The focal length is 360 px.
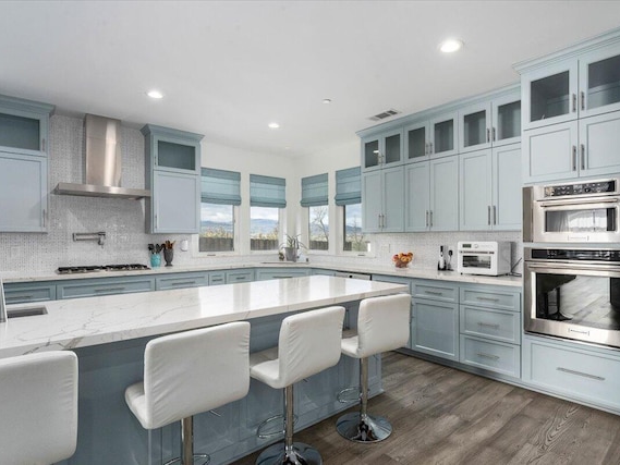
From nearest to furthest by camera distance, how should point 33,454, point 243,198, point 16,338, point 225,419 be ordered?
point 33,454 < point 16,338 < point 225,419 < point 243,198

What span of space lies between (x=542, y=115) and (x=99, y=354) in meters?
3.59

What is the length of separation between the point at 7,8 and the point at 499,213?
4.02 meters

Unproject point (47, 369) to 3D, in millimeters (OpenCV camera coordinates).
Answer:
(-832, 435, 1174)

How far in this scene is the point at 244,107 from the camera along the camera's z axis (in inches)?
153

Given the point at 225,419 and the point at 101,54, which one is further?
the point at 101,54

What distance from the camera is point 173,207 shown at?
4.69 m

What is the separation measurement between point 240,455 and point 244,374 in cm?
84

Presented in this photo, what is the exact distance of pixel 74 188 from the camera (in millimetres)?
3836

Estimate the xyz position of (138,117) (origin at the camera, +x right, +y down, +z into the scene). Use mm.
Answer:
(-1954, -1322, 4207)

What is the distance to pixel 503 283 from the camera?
10.3ft

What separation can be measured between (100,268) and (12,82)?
6.51ft

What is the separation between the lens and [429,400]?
288 centimetres

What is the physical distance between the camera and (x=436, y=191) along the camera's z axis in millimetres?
3969

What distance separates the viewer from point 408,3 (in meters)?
2.17

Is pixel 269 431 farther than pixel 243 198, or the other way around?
pixel 243 198

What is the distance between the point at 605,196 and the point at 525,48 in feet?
4.08

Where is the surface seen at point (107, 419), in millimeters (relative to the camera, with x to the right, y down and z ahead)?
(-929, 861, 1693)

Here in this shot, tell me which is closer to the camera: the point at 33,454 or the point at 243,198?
the point at 33,454

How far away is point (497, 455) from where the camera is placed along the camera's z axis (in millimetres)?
2138

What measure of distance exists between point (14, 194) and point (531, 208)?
483cm

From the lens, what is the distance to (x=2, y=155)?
3611 millimetres

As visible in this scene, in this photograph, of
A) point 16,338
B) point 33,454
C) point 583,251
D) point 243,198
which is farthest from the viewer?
point 243,198
